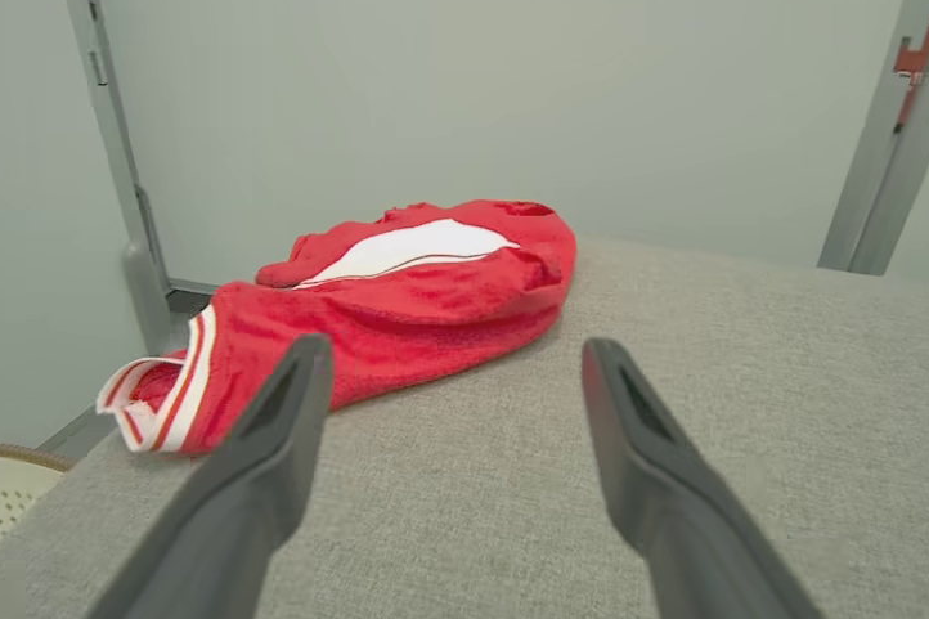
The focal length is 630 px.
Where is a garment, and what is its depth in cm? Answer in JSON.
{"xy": [429, 287], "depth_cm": 34.8}
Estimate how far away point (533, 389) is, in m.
0.32
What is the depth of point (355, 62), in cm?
78.0
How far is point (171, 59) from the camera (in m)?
0.85
